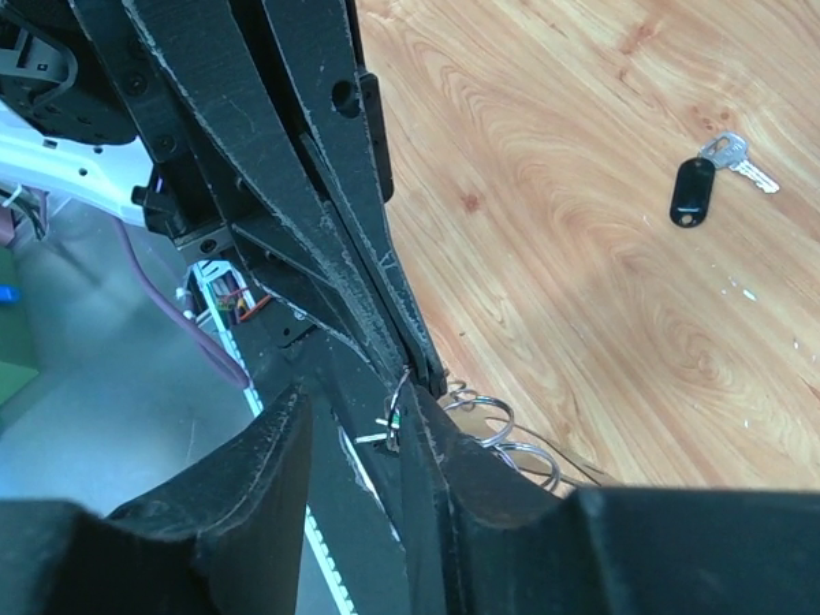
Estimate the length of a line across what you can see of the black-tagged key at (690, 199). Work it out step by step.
True size ≈ 4.8 cm
Edge pixels: (685, 227), (699, 158)
Size in pixels = √((699 − 685)² + (227 − 158)²) = 70 px
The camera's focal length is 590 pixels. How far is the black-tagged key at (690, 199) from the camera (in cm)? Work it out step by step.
Distance from the camera = focal length × true size ÷ size in pixels = 590 × 4.8 ÷ 70 = 40.5 cm
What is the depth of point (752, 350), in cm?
34.8
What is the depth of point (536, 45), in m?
0.47
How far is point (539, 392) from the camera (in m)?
0.40
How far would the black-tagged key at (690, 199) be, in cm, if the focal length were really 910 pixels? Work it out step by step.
Distance from the camera = focal length × true size ÷ size in pixels = 910 × 4.8 ÷ 70 = 62.4 cm
